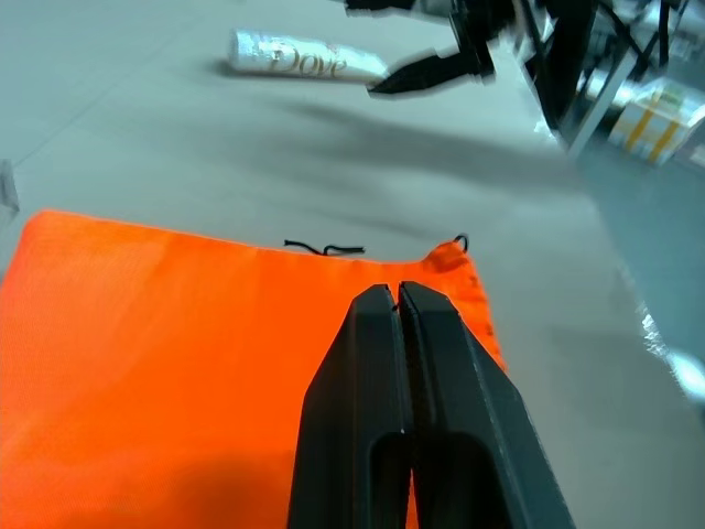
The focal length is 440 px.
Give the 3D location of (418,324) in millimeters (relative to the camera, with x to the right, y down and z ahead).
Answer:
(11, 10, 74)

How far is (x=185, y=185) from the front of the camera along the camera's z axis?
0.822ft

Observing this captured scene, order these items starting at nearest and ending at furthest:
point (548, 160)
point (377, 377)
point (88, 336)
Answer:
point (377, 377) < point (88, 336) < point (548, 160)

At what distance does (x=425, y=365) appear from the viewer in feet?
0.215

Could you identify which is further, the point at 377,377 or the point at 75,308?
the point at 75,308

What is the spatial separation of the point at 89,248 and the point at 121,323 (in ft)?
0.133

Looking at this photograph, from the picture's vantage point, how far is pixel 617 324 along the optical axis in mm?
237

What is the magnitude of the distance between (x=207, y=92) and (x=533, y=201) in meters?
0.261

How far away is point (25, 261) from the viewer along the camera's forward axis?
17.1cm

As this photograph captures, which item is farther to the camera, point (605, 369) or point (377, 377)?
point (605, 369)

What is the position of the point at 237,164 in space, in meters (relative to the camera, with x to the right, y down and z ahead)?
(-0.073, -0.065, 0.275)

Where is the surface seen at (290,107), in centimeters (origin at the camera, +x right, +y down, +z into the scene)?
(-4.9, -12.6, 34.3)

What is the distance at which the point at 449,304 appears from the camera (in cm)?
8.0

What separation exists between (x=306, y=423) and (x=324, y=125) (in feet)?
0.985

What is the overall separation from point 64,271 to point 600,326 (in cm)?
25.8

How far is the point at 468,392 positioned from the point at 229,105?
0.322 metres

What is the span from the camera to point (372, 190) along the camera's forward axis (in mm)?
282

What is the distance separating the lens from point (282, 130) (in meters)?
0.316

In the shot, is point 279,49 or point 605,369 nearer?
point 605,369

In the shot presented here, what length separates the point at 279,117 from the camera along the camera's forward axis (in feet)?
1.078

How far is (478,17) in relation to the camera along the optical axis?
0.942ft

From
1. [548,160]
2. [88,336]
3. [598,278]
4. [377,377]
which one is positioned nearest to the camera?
[377,377]

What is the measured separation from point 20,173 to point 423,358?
26.6cm
